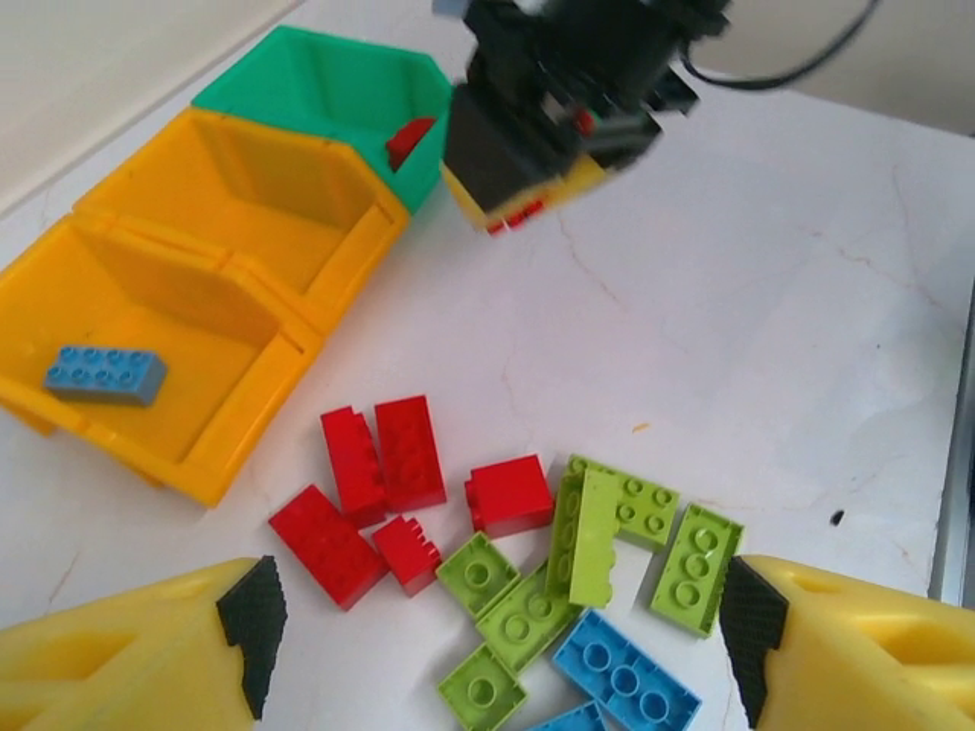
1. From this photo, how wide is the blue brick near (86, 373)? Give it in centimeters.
3.6 centimeters.
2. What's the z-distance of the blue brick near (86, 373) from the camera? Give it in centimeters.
37.5 centimeters.
